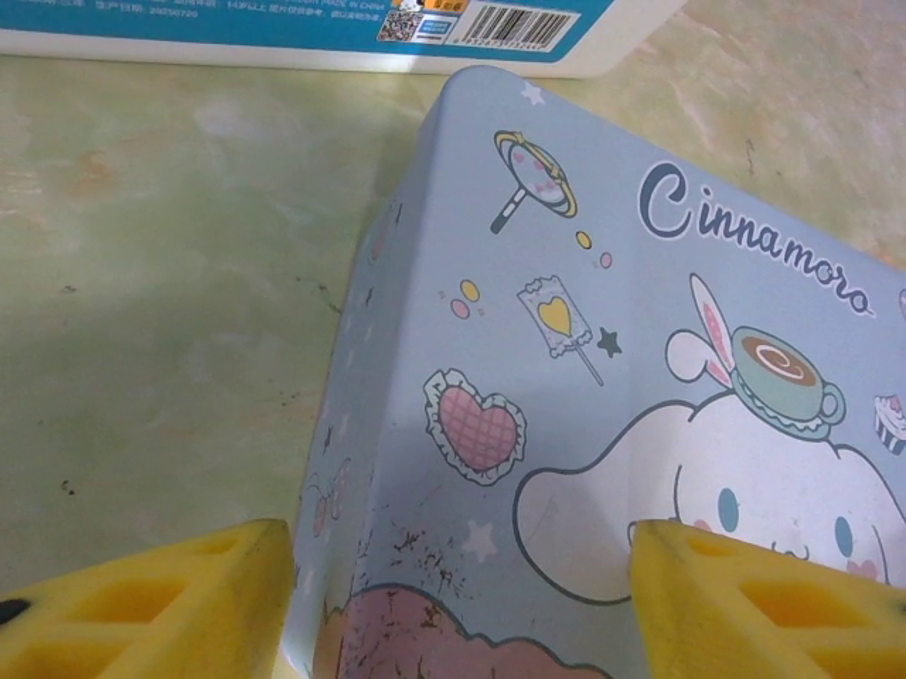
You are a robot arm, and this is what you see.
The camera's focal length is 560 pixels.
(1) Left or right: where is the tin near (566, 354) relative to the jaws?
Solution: right
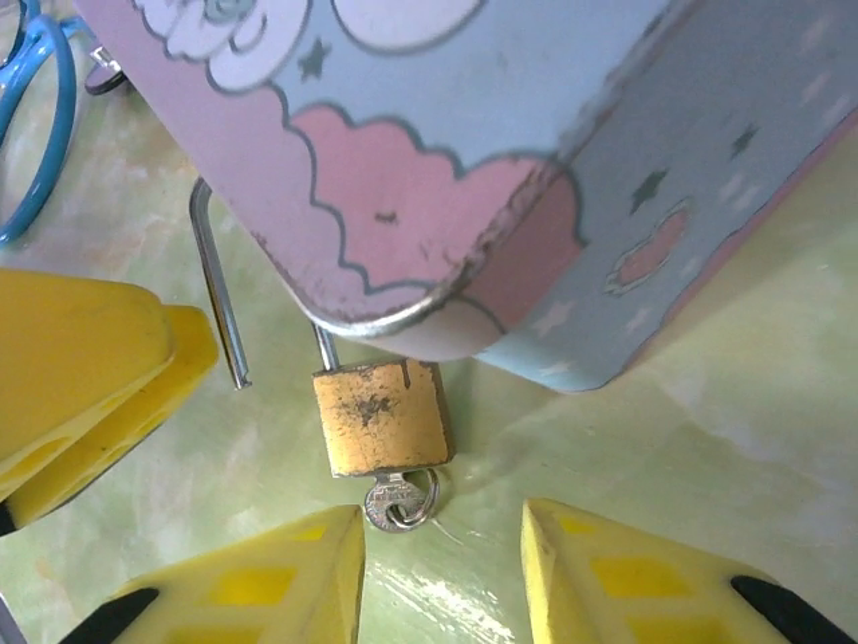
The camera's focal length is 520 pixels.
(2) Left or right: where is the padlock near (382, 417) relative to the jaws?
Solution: left
